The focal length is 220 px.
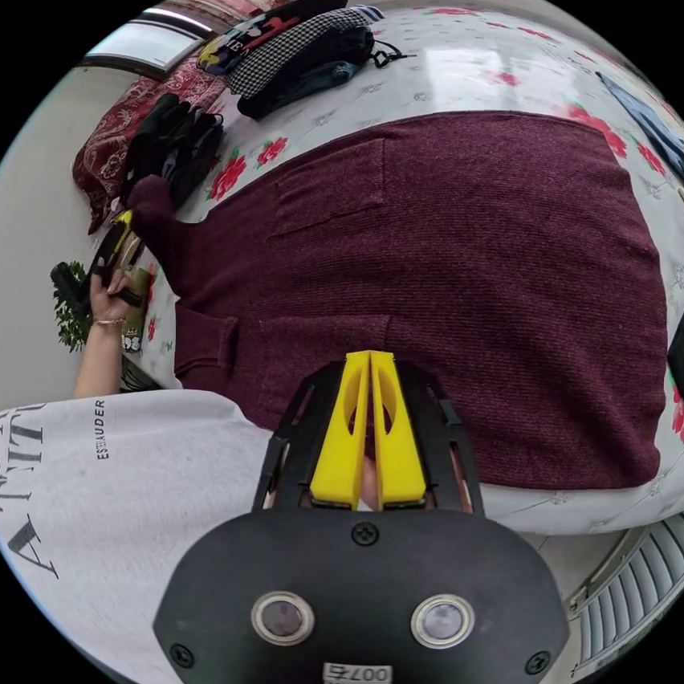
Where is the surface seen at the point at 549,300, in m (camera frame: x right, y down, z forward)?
(0.256, -0.058, 0.203)

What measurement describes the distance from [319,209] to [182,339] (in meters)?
0.505

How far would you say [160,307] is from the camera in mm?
754

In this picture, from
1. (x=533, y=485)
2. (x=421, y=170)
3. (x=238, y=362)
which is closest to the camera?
(x=533, y=485)

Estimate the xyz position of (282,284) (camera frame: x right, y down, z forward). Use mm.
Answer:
(-106, -104, 392)

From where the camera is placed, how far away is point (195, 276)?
573 millimetres

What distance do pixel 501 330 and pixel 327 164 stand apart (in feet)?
1.384

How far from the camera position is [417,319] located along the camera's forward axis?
0.290 meters

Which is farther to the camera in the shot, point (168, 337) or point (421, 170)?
point (168, 337)

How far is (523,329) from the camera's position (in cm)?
21.7

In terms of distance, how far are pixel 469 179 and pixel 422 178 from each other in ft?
0.231

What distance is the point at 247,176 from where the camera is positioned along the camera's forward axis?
0.524 m

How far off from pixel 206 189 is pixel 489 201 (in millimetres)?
907

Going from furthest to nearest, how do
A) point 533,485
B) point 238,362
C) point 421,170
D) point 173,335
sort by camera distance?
1. point 173,335
2. point 238,362
3. point 421,170
4. point 533,485

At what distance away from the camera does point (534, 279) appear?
214mm

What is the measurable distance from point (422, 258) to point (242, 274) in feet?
1.208

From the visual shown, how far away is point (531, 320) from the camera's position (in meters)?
0.210

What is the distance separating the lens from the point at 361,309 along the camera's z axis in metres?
0.318

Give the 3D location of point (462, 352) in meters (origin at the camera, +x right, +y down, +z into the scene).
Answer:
(0.151, 0.012, 0.255)

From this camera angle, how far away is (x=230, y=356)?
44.5cm

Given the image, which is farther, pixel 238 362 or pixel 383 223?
pixel 238 362

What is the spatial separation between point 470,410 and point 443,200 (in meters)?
0.291

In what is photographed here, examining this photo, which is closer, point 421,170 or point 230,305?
point 421,170
